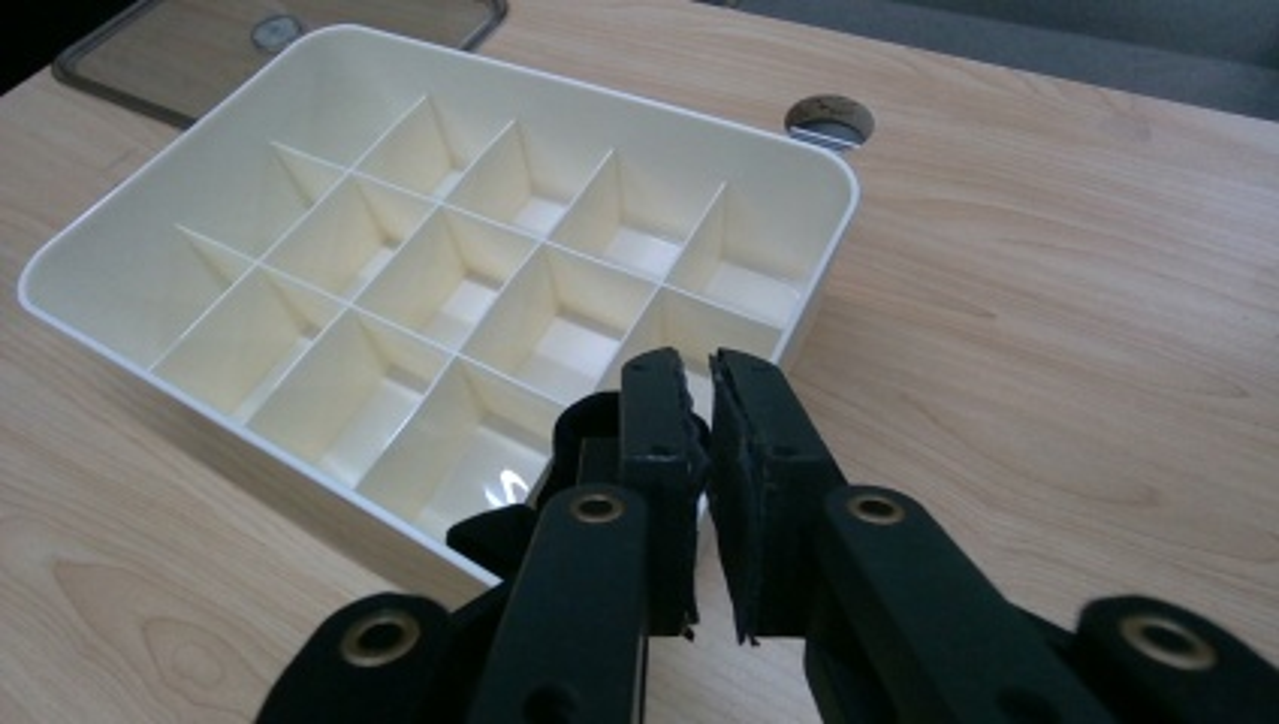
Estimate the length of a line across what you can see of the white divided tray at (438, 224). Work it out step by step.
Actual span: about 20.8 cm
Edges: (311, 475), (546, 77)
Span in the image = sqrt((546 - 311)^2 + (475 - 77)^2) = 462 px
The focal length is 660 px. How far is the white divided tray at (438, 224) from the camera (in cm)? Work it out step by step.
Distance from the camera = focal length * actual span / span in the image = 660 * 20.8 / 462 = 29.7 cm
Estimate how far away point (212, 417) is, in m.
0.21
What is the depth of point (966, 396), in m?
0.28
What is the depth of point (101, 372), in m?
0.33
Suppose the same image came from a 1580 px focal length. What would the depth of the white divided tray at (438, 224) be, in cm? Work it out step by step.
Distance from the camera = focal length * actual span / span in the image = 1580 * 20.8 / 462 = 71.1 cm
